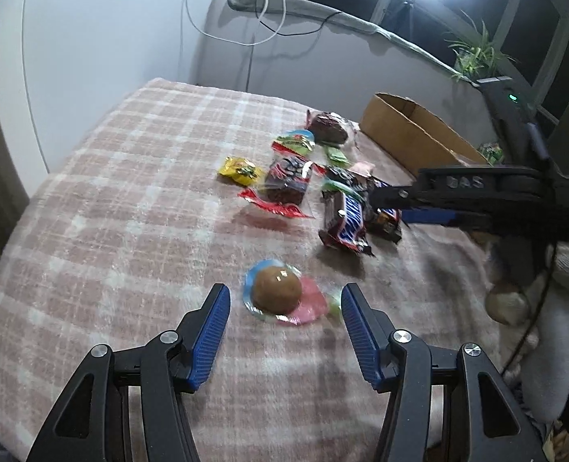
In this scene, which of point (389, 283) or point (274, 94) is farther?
point (274, 94)

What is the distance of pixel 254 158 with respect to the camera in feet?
0.758

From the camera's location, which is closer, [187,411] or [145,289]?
[187,411]

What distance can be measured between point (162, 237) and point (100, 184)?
80 mm

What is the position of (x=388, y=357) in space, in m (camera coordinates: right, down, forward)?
(0.034, 0.043, 0.071)

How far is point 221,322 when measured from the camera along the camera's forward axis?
0.105 metres

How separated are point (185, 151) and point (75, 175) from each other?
108mm

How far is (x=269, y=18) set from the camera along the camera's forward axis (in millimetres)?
499

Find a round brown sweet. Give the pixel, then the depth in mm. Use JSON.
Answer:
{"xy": [276, 288], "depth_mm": 134}

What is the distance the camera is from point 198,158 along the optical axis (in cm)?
20.8

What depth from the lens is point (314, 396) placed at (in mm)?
111

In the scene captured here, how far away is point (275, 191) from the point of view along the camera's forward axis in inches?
7.19

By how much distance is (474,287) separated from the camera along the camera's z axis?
0.197 metres

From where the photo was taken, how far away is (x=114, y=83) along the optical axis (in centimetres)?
22.5

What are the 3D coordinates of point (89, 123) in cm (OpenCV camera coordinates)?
(-22.6, -12.2, 20.2)

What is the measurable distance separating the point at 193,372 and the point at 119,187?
16.0cm

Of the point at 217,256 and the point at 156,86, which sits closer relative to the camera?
the point at 217,256

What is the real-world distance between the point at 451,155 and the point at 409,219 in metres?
0.114
